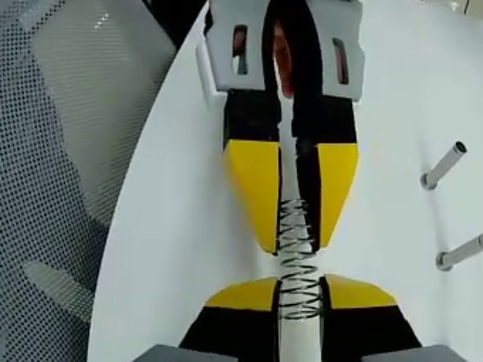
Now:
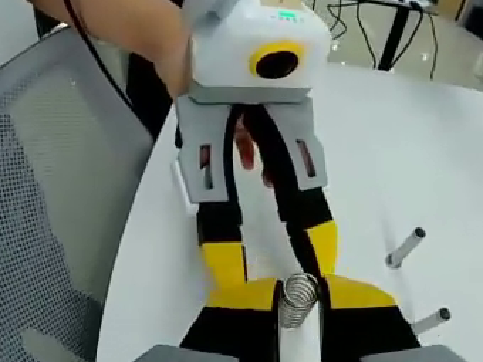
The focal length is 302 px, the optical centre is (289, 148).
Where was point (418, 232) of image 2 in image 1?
[459, 146]
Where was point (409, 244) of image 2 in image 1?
[448, 161]
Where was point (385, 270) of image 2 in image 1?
[420, 191]
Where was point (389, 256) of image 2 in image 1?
[424, 176]
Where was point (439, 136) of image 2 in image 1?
[475, 68]
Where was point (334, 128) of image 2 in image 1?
[368, 46]
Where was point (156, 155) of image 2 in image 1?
[180, 66]
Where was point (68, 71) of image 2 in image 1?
out of view
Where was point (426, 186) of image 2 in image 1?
[463, 113]
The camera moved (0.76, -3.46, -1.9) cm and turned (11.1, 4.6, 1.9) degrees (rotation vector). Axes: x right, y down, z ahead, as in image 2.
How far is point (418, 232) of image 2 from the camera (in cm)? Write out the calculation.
In image 1: (459, 146)
Lens distortion: too large to triangulate
Depth by eye ≈ 23.3 cm
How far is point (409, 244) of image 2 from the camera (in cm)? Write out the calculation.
In image 1: (448, 161)
Lens distortion: too large to triangulate
Depth by eye ≈ 23.6 cm
